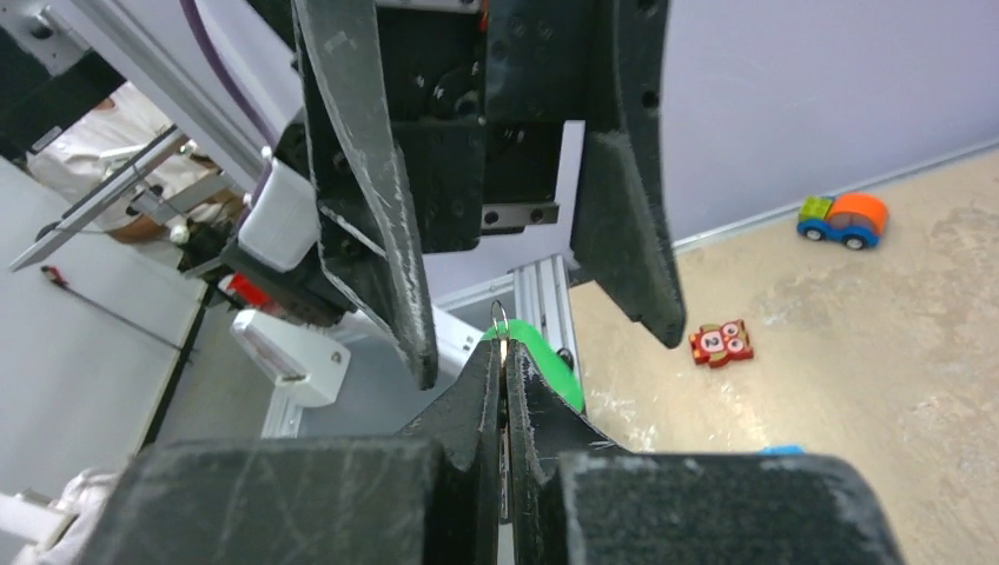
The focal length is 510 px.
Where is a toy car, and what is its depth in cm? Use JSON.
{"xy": [844, 218], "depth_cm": 64.0}
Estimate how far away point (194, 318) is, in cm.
282.2
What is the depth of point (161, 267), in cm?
273.0
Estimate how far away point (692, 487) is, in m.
0.032
